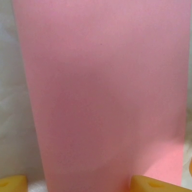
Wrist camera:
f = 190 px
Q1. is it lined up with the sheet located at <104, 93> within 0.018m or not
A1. No

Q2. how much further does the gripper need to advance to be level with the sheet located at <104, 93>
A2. About 0.6in, forward only.

